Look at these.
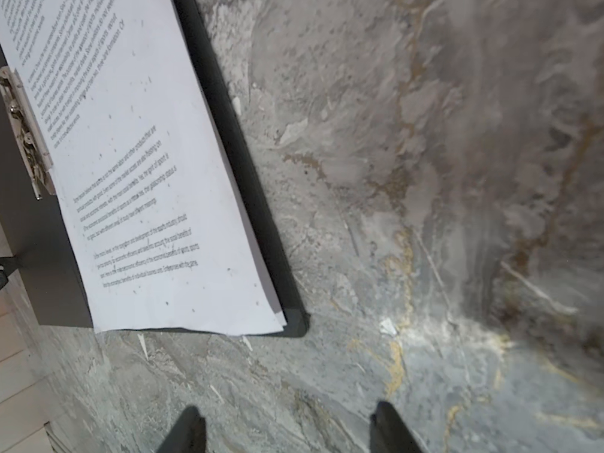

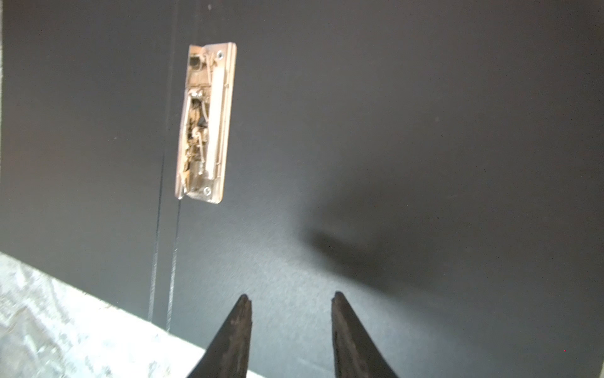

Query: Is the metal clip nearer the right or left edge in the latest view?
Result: left
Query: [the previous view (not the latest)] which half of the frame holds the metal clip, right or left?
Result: left
